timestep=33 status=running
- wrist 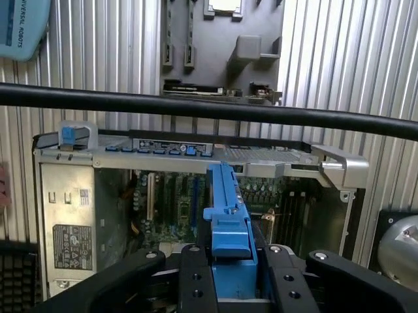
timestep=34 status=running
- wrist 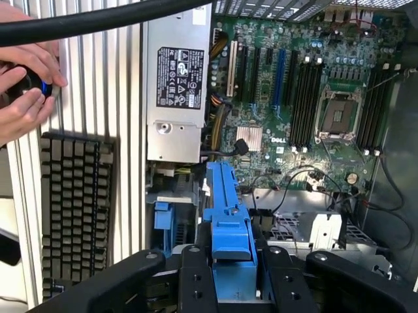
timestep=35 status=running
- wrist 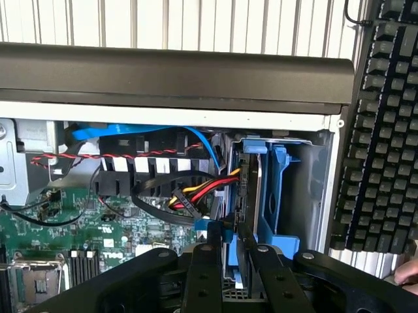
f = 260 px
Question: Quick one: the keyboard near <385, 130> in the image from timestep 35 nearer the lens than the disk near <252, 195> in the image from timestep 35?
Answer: No

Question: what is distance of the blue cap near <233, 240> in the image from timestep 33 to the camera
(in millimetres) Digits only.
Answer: 114

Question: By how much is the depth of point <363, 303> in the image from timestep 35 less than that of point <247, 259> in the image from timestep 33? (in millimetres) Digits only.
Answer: 34

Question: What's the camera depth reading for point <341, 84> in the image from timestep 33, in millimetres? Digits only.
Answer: 464

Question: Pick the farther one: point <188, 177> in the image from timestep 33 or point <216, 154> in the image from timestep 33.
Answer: point <188, 177> in the image from timestep 33

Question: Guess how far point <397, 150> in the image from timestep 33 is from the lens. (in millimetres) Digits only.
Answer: 486

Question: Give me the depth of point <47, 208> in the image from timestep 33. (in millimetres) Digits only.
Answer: 324

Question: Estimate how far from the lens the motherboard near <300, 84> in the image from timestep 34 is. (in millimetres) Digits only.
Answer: 437

